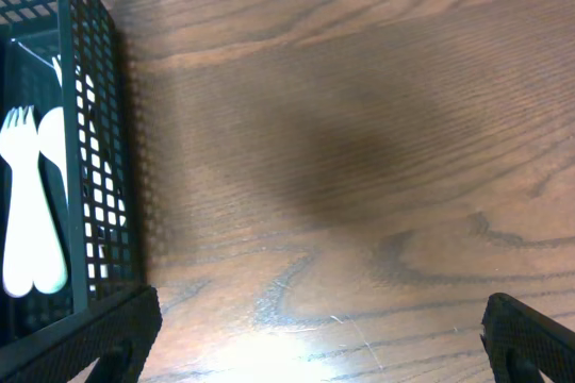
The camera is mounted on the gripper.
Operator: What would it take, sideways and vertically, for the arm to point at the black basket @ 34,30? (in cm)
Robot: 25.7 centimetres left, 7.4 centimetres up
Operator: Along the approach direction, how far must the gripper still advance to reach the black basket? (in cm)
Robot: about 26.6 centimetres
Operator: Does the end effector have to travel left to line up with the fork @ 34,265? Return a boolean.
Robot: true
Operator: Would a 30 centimetres advance of the TCP along its approach vector fall short of the fork @ 34,265? Return a boolean.
Robot: false
